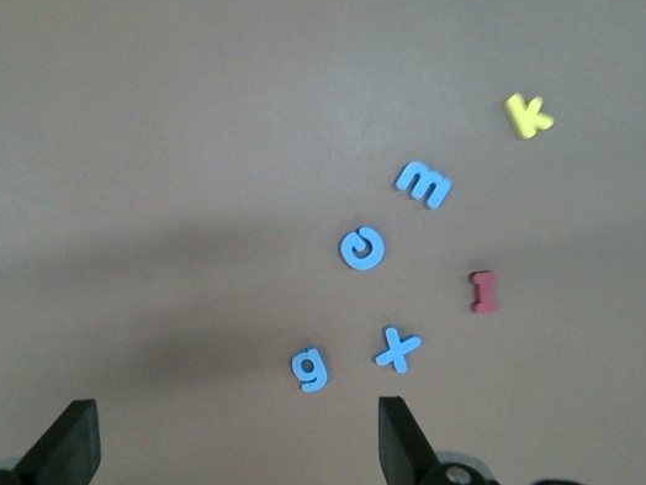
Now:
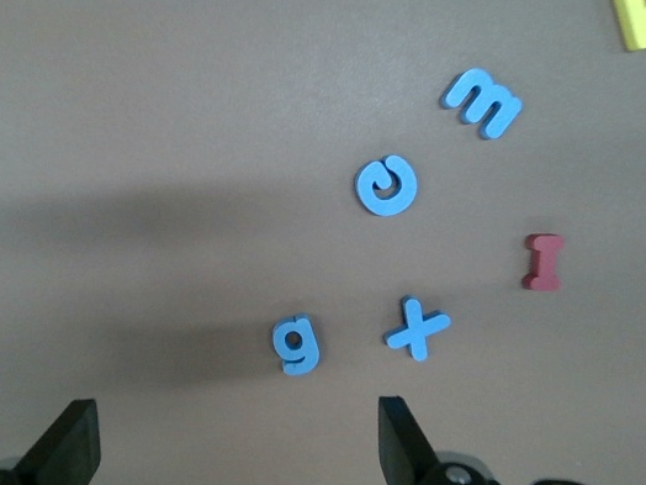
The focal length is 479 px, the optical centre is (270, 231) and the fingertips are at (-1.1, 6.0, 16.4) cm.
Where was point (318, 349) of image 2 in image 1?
[326, 370]
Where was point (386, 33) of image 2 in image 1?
[350, 140]
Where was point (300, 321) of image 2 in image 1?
[310, 351]
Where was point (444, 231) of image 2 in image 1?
[408, 276]
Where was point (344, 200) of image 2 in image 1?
[333, 261]
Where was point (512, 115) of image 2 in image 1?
[445, 191]
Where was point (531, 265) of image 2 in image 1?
[475, 295]
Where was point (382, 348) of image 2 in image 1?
[373, 366]
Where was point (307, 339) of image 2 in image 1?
[317, 364]
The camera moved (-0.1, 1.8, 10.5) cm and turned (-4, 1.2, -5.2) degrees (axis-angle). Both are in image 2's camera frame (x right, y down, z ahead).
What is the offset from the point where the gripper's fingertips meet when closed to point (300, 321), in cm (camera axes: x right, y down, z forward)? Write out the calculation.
In image 1: (310, 351)
Lens distortion: small, but the shift is too small to rely on once the turn is undone
Estimated depth ≈ 26.9 cm
Right of the camera = (x − centre x) × depth / focal length = (300 − 270) × 26.9 / 479 = 1.7 cm
Down from the camera = (y − centre y) × depth / focal length = (321 − 231) × 26.9 / 479 = 5.1 cm
Offset = (right, down, depth) − fingertips = (1.7, 5.1, 26.9) − (-1.1, 6.0, 16.4) = (2.8, -0.9, 10.5) cm
Between the fingers? no
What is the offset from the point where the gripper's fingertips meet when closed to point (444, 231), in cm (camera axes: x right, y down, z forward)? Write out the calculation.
In image 1: (408, 276)
Lens distortion: small
Without the rotation = (408, 276) rotated by (4, -1.2, 5.2) degrees = (393, 254)
Disparity in x = 393 − 444 = -51 px
Pixels from centre = 393 − 270 = 123 px
Depth = (focal length × move right − pixels from centre × move ahead) / disparity = (479 × (-0.1) − 123 × 10.5) / (-51) = (-47.9 − 1291.5) / (-51) = -1339.4 / (-51) = 26.3 cm
Right of the camera = (x − centre x) × depth / focal length = (444 − 270) × 26.3 / 479 = 9.6 cm
Down from the camera = (y − centre y) × depth / focal length = (231 − 231) × 26.3 / 479 = 0.0 cm
Offset = (right, down, depth) − fingertips = (9.6, 0.0, 26.3) − (-1.1, 6.0, 16.4) = (10.7, -6.0, 9.9) cm
Between the fingers? no
